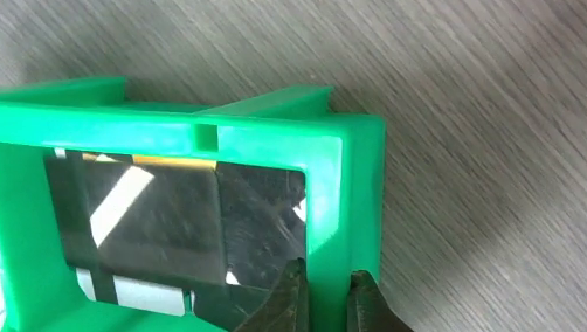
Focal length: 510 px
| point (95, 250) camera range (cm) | 24.3 |
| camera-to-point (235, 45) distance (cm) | 20.1 |
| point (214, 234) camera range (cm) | 21.9 |
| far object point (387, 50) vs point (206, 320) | point (206, 320) |
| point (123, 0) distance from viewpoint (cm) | 21.5 |
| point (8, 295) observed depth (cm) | 22.3 |
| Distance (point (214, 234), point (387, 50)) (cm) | 10.4 |
